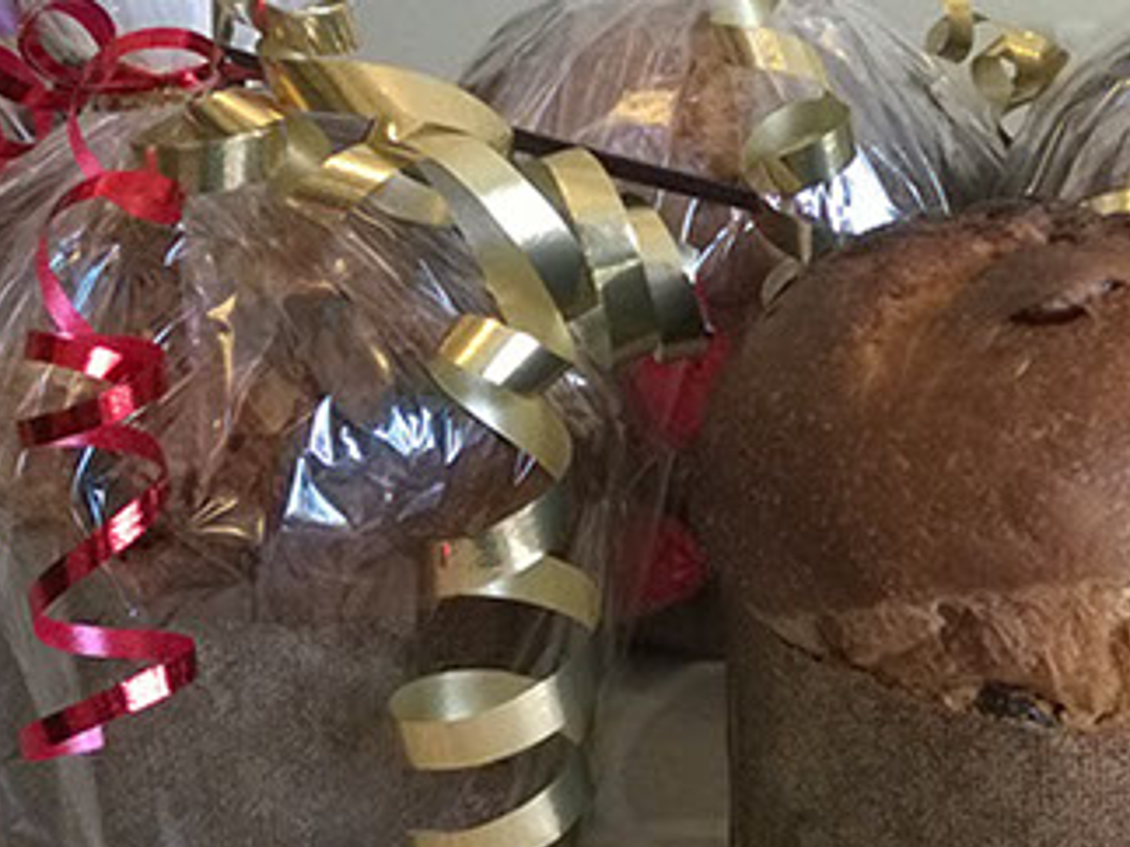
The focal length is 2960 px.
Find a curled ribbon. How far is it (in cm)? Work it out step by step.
Pixel: (113, 439)
Endpoints: (92, 747), (120, 40)
Span in the image = sqrt((120 - 92)^2 + (747 - 40)^2) = 708 px
Actual span ≈ 16.8 cm
Distance from the camera = focal length * actual span / span in the image = 2960 * 16.8 / 708 = 70.2 cm
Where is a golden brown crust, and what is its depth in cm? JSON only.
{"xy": [1103, 467], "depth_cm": 63.3}
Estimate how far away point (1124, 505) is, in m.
0.633
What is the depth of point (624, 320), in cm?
73.6
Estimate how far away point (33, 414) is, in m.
0.711
